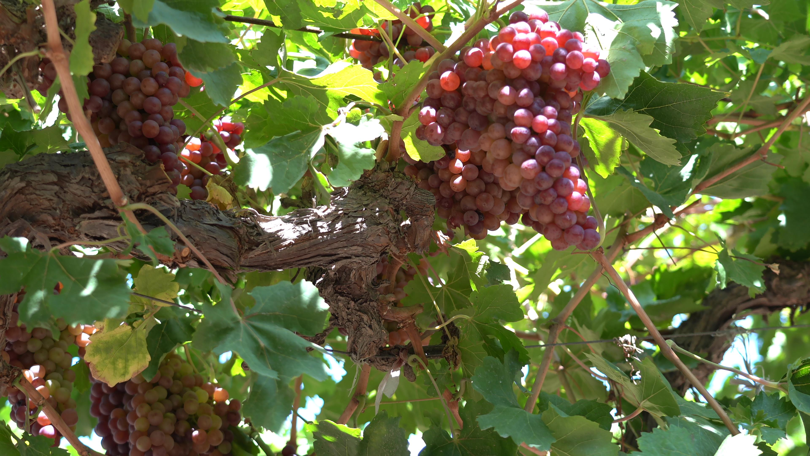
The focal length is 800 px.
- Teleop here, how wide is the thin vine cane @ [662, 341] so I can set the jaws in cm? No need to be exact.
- 1 cm
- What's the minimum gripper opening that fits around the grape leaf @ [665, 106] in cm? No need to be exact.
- 13 cm
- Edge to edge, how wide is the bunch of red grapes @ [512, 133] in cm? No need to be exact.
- 14 cm
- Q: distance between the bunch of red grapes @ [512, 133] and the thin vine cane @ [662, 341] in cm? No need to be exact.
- 34 cm
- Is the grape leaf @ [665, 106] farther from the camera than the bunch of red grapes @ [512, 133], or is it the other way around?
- The grape leaf
